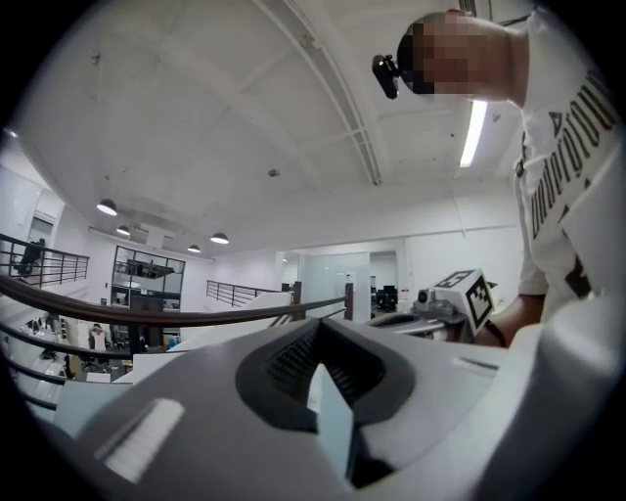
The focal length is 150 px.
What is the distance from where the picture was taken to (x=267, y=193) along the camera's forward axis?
3928 mm

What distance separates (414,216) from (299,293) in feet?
10.409

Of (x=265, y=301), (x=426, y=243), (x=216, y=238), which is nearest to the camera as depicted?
(x=426, y=243)

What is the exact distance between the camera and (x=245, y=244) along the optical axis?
16.557ft

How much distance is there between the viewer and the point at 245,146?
2.395 m

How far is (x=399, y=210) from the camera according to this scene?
269.2 centimetres

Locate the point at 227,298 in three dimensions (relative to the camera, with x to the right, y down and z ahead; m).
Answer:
(-3.619, 2.178, 5.349)

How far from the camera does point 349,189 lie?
339.6cm

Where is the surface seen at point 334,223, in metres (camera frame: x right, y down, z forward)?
(0.443, -0.536, 3.421)

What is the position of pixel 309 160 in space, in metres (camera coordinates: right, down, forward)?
(-0.119, -1.791, 2.829)

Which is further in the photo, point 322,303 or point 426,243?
point 426,243

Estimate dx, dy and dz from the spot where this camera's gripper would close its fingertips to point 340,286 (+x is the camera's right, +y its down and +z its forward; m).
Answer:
(0.888, 1.346, 4.882)

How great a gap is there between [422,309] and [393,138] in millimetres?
2820

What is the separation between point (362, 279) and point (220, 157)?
518.7 centimetres

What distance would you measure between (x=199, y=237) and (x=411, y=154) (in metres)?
8.311

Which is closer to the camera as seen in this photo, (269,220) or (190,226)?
(269,220)

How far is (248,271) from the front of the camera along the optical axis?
17.012 ft

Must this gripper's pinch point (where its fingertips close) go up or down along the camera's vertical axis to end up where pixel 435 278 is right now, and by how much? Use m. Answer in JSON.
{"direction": "down", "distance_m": 0.523}

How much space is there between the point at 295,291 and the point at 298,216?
2010 mm

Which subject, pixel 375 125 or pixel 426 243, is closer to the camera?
pixel 375 125

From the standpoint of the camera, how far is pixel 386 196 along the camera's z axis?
9.491 ft

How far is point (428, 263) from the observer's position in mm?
2278

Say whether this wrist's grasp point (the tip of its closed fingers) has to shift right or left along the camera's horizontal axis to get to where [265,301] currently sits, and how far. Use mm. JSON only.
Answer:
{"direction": "left", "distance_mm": 1034}

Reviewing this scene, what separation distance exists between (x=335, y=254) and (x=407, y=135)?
13.796 ft

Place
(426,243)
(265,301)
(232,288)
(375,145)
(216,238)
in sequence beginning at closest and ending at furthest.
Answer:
(375,145) → (426,243) → (265,301) → (216,238) → (232,288)

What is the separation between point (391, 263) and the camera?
263.01 inches

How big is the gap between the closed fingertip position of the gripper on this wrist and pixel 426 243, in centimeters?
304.9
